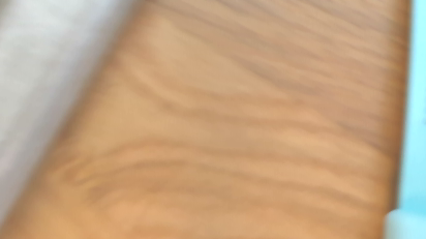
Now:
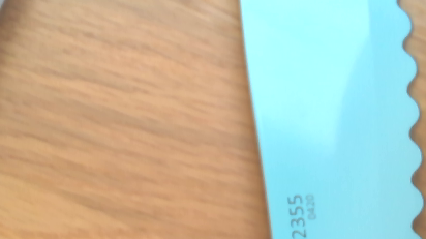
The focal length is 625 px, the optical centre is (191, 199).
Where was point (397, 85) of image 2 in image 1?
out of view
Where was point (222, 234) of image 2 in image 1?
[373, 117]
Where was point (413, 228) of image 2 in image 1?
out of view
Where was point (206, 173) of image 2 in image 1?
[368, 58]
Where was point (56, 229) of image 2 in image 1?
[223, 90]
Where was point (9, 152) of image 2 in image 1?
[191, 11]
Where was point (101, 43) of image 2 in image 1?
out of view
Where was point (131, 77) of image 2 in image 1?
out of view
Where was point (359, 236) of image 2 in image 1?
out of view
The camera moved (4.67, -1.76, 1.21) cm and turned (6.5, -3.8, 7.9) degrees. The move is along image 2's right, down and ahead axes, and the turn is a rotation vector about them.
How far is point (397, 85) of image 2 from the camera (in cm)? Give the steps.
Match in image 1: out of view, so can't triangulate
Estimated depth: about 14.1 cm
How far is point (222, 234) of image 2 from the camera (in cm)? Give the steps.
Match in image 1: (373, 117)
Lens distortion: small
Without the rotation = (373, 117) rotated by (-6.5, 3.8, -7.9) degrees = (408, 160)
Shift in x = 408 - 222 = 186 px
Pixels from centre = 408 - 191 = 217 px
Depth = (focal length * move right - pixels from centre * move ahead) / shift = (625 * 4.67 - 217 * 1.21) / 186 = (2918.75 - 262.57) / 186 = 2656.18 / 186 = 14.3 cm
